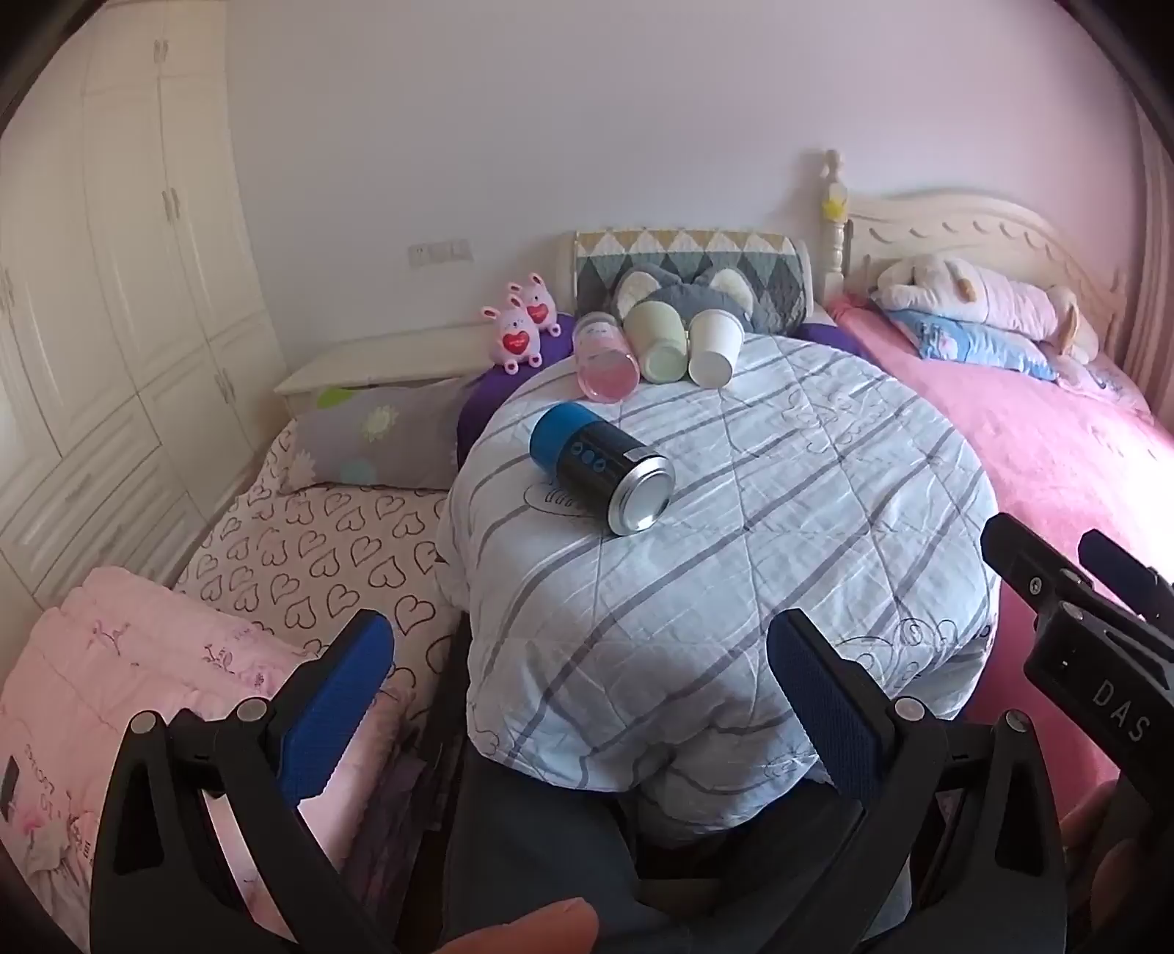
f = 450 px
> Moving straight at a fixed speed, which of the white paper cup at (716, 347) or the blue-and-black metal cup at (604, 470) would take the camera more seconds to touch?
The white paper cup.
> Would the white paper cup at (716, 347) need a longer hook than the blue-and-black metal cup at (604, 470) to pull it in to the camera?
Yes.
